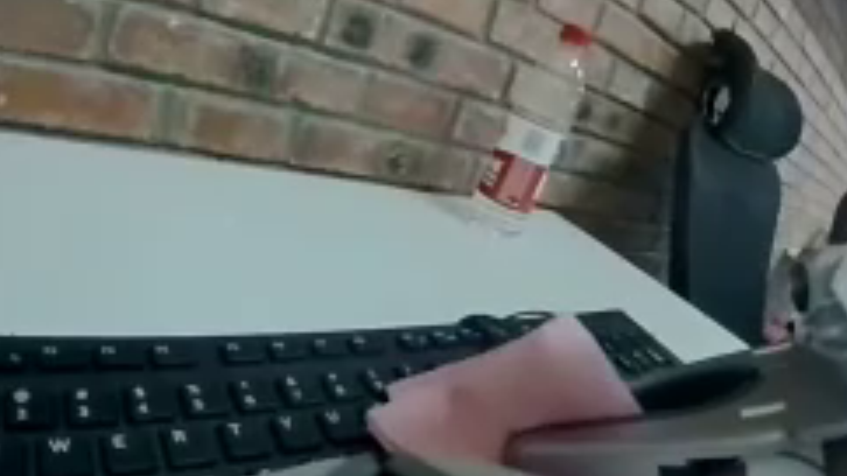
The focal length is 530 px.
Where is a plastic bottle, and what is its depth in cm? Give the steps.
Location: (544, 92)
Edges: (497, 229), (569, 25)
Span in the image = sqrt((569 - 497)^2 + (229 - 25)^2) = 216 px
Physical span ≈ 21.9 cm
Depth = focal length * physical span / span in the image = 530 * 21.9 / 216 = 53.7 cm
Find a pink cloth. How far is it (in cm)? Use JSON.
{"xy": [544, 379], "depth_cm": 17.9}
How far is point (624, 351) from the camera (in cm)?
32.2
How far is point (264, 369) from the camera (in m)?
0.20
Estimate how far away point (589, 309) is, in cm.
44.4
